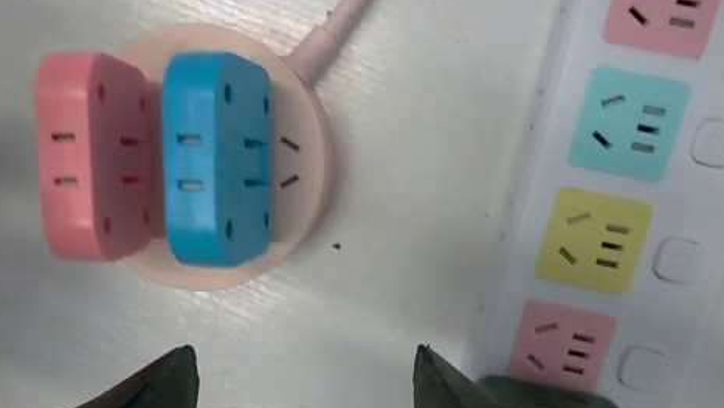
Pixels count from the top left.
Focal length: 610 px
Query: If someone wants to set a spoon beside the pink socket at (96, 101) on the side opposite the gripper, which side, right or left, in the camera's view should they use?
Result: left
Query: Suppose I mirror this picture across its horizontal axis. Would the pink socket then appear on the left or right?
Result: left
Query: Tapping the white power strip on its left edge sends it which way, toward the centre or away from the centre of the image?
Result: away from the centre
